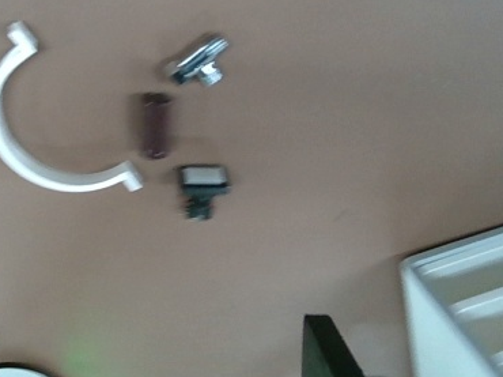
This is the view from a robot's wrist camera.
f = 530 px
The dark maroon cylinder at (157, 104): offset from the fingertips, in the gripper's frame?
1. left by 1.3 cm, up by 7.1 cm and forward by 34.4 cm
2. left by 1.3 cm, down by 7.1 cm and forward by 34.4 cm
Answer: 1
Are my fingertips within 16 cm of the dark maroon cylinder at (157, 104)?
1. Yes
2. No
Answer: 2
